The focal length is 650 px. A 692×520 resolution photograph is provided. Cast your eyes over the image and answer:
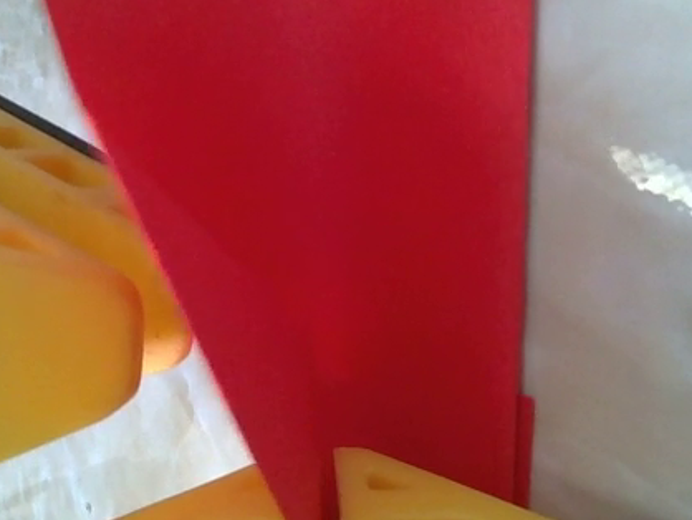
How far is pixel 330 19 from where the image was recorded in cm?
10.0

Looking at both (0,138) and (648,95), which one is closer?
(648,95)

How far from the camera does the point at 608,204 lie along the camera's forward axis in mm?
77

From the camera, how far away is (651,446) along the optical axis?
7.3 centimetres

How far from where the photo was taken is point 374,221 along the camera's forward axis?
0.10 metres

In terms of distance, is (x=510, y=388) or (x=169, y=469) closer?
(x=510, y=388)

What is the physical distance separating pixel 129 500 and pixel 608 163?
15.2 centimetres

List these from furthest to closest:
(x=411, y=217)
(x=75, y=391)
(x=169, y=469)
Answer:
1. (x=169, y=469)
2. (x=411, y=217)
3. (x=75, y=391)

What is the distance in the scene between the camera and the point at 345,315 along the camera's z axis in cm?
9.9

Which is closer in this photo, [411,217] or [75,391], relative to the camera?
[75,391]

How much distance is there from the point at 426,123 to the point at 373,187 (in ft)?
0.04

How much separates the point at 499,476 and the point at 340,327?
0.03 meters

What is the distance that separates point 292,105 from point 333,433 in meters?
0.05

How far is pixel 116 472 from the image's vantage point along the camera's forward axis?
7.14 inches

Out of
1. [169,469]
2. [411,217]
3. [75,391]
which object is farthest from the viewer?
[169,469]

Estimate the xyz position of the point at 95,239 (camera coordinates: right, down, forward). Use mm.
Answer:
(-34, -3, 86)

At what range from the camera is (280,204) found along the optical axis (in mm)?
100

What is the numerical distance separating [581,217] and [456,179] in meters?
0.02

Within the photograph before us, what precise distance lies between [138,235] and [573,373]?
58 millimetres

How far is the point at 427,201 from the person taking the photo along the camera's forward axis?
0.09 m

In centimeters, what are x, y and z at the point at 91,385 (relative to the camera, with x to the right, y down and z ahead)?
(-2.9, 1.4, 7.3)

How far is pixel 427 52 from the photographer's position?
3.60 inches

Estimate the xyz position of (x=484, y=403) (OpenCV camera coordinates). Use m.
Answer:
(0.018, 0.019, 0.087)
